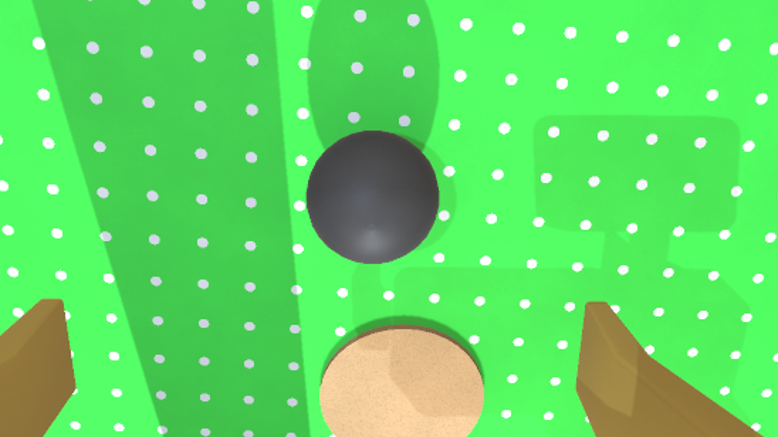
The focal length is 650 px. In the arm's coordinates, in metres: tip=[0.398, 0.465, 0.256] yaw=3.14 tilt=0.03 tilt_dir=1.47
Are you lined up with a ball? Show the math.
Ball: at (372, 197)
Spot straight below the gripper: (360, 99)
Gap right in the image ~ 0.007 m
Gap up in the image ~ -0.024 m
Image right, in the arm's axes = (cos(yaw), sin(yaw)) = (cos(3.14), sin(3.14)) = (-1.000, 0.002)
Image up, in the arm's axes = (-sin(yaw), cos(yaw)) = (-0.002, -1.000)
Move = gap right * image right + gap up * image up = 0.007 * (-1.000, 0.002) + (-0.024) * (-0.002, -1.000) = (-0.007, 0.024) m
New position = tip + move = (0.398, 0.465) + (-0.007, 0.024) = (0.391, 0.489) m
Distance to move = sqrt((-0.007)**2 + 0.024**2) = 0.025 m
Lined up (within 0.02 m)? 0.025 >= 0.02, so no
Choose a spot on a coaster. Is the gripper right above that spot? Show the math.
Coaster: at (402, 393)
Spot straight below the gripper: (360, 99)
Gap right in the image ~ 0.022 m
Gap up in the image ~ -0.159 m
Image right, in the arm's axes = (cos(yaw), sin(yaw)) = (cos(3.14), sin(3.14)) = (-1.000, 0.002)
Image up, in the arm's axes = (-sin(yaw), cos(yaw)) = (-0.002, -1.000)
Move = gap right * image right + gap up * image up = 0.022 * (-1.000, 0.002) + (-0.159) * (-0.002, -1.000) = (-0.022, 0.159) m
New position = tip + move = (0.398, 0.465) + (-0.022, 0.159) = (0.376, 0.624) m
Distance to move = sqrt((-0.022)**2 + 0.159**2) = 0.161 m
Lined up (within 0.02 m)? 0.161 >= 0.02, so no
